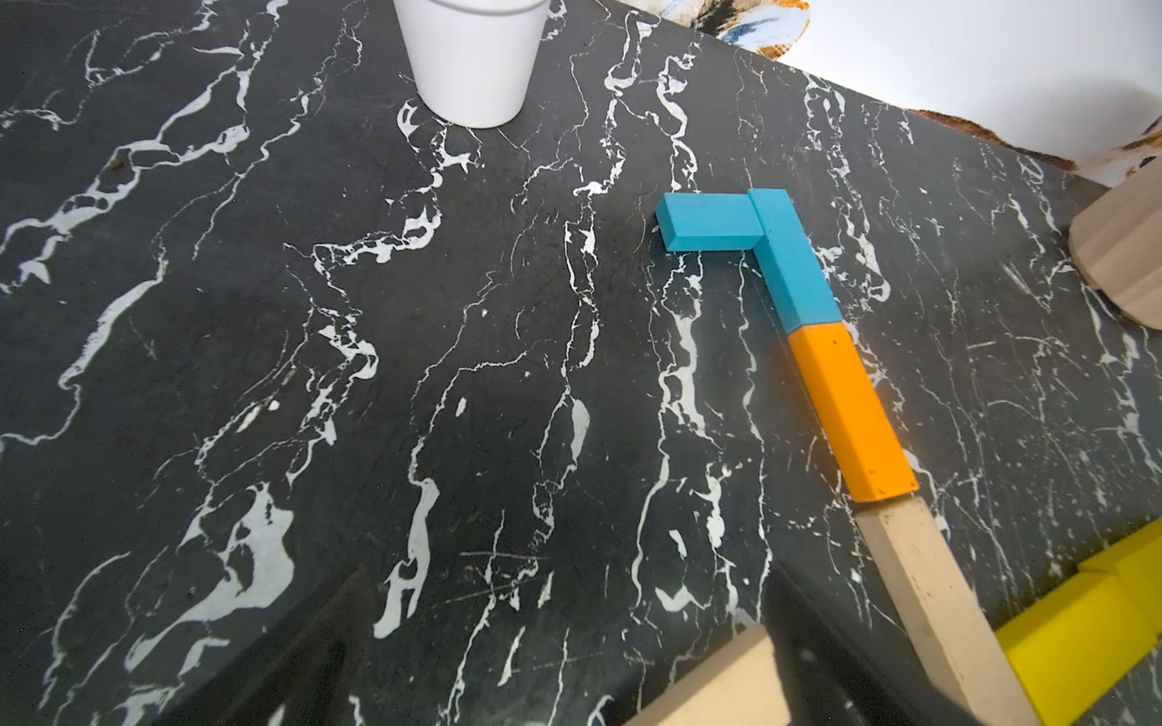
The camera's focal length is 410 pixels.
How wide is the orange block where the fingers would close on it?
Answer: I'd estimate 3.1 cm.
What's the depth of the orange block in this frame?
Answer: 19.8 cm, roughly.
